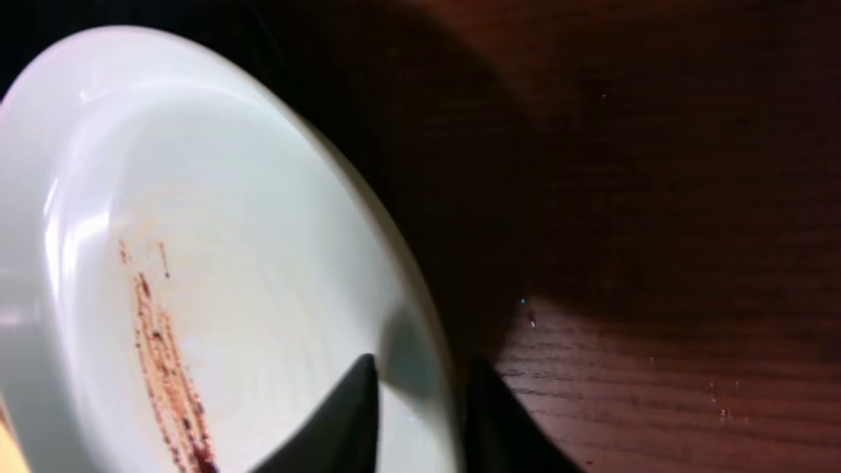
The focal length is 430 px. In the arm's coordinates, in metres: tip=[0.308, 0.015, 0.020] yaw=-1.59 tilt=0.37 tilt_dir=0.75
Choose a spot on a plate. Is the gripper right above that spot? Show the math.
Plate: at (208, 270)
Spot straight below the gripper: (419, 385)
Offset right in the picture ≈ -0.062 m
Offset up in the picture ≈ 0.021 m
Picture right, in the arm's axes = (cos(yaw), sin(yaw)) = (cos(-1.59), sin(-1.59)) = (-0.019, -1.000)
Picture up, in the arm's axes = (-sin(yaw), cos(yaw)) = (1.000, -0.019)
Move = offset right * picture right + offset up * picture up = -0.062 * (-0.019, -1.000) + 0.021 * (1.000, -0.019) = (0.022, 0.062) m
Goal = tip + move = (0.308, 0.015) + (0.022, 0.062) = (0.330, 0.077) m
Distance to move = sqrt(0.022^2 + 0.062^2) = 0.066 m
Lined up (within 0.02 m)? 0.066 >= 0.02, so no
